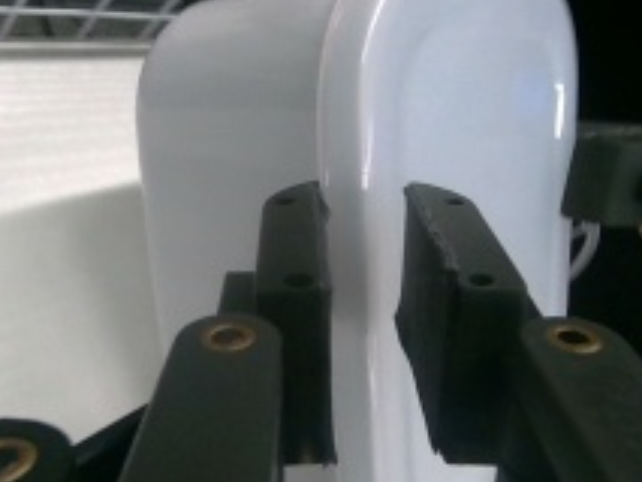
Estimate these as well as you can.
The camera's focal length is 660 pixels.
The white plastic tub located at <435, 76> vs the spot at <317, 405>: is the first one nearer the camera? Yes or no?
no
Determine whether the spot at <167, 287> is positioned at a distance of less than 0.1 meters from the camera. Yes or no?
no
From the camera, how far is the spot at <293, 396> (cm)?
Maybe 8.5 centimeters.
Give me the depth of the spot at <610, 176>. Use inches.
The spot at <610, 176> sits about 7.2 inches away.
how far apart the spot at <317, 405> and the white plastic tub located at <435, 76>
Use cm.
Approximately 9.5 centimeters.
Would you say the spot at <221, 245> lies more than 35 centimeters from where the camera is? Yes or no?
no
